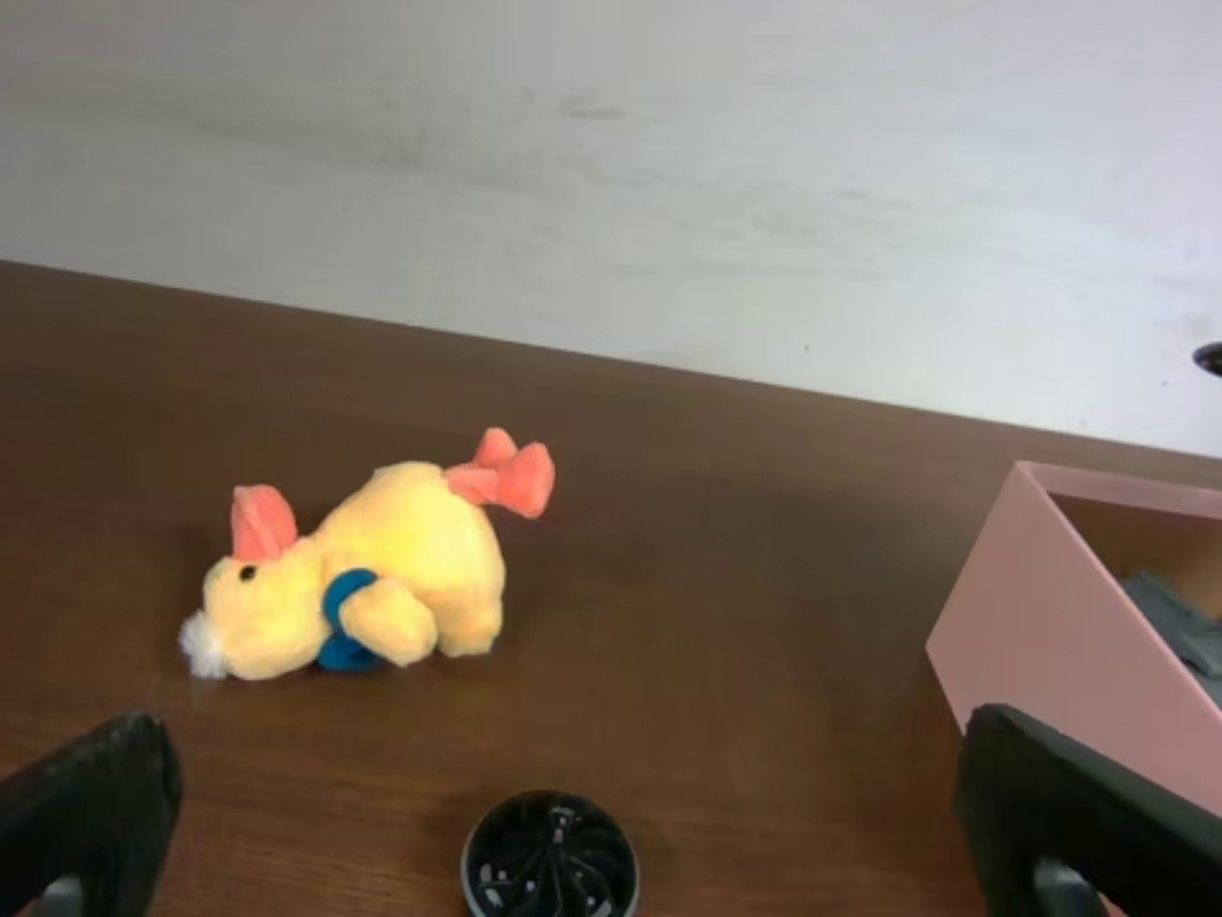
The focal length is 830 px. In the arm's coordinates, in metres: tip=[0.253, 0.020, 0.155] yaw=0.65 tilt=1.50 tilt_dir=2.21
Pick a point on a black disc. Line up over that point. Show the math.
Black disc: at (551, 864)
Going straight down, the gripper lands: below the picture
Offset right in the picture ≈ 0.015 m
Offset up in the picture ≈ 0.081 m
Picture right, in the arm's axes = (cos(yaw), sin(yaw)) = (cos(0.65), sin(0.65)) = (0.796, 0.605)
Picture up, in the arm's axes = (-sin(yaw), cos(yaw)) = (-0.605, 0.796)
Move = offset right · picture right + offset up · picture up = 0.015 · (0.796, 0.605) + 0.081 · (-0.605, 0.796) = (-0.037, 0.074) m
New position = tip + move = (0.253, 0.020) + (-0.037, 0.074) = (0.216, 0.094) m
Length of the move = √((-0.037)² + 0.074²) = 0.083 m
Lined up already (within 0.02 m)? 0.083 ≥ 0.02, so no
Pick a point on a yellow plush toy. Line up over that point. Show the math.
Yellow plush toy: at (347, 597)
Going straight down, the gripper lands: below the picture
Offset right in the picture ≈ -0.064 m
Offset up in the picture ≈ 0.169 m
Picture right, in the arm's axes = (cos(yaw), sin(yaw)) = (cos(0.65), sin(0.65)) = (0.796, 0.605)
Picture up, in the arm's axes = (-sin(yaw), cos(yaw)) = (-0.605, 0.796)
Move = offset right · picture right + offset up · picture up = -0.064 · (0.796, 0.605) + 0.169 · (-0.605, 0.796) = (-0.153, 0.096) m
New position = tip + move = (0.253, 0.020) + (-0.153, 0.096) = (0.100, 0.116) m
Length of the move = √((-0.153)² + 0.096²) = 0.181 m
Lined up already (within 0.02 m)? 0.181 ≥ 0.02, so no
